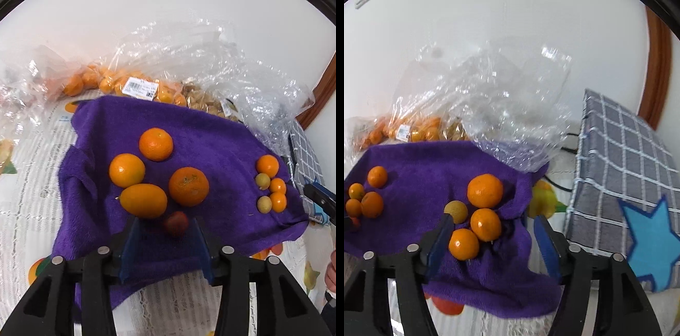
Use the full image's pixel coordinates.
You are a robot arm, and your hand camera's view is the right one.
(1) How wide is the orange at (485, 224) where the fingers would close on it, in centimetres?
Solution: 3.2 centimetres.
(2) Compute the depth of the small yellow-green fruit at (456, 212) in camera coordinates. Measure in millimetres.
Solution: 172 millimetres.
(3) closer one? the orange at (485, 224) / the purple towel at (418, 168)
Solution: The orange.
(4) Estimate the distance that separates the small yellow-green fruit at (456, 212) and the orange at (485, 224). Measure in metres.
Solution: 0.039 metres.
